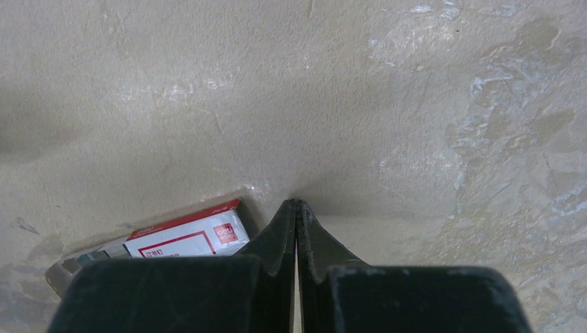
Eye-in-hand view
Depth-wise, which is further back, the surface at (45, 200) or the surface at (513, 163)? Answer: The surface at (45, 200).
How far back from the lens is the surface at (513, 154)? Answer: 13.0 cm.
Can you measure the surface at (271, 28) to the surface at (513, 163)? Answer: 12.0 cm.
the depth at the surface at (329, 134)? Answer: 13.6 cm.
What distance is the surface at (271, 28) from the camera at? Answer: 12.1 cm.
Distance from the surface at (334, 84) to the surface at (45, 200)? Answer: 17.2 cm.
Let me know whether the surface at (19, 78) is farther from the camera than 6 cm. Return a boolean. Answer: True
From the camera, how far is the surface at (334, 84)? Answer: 12.7 cm.
